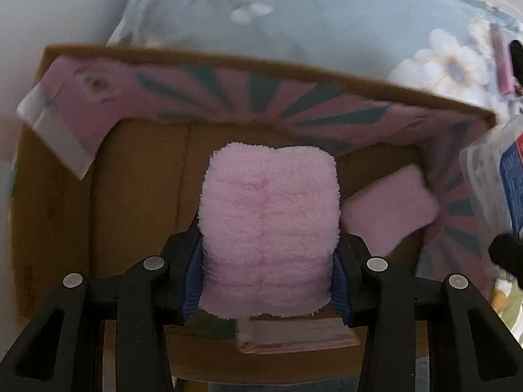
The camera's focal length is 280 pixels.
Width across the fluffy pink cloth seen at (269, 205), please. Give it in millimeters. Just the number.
49
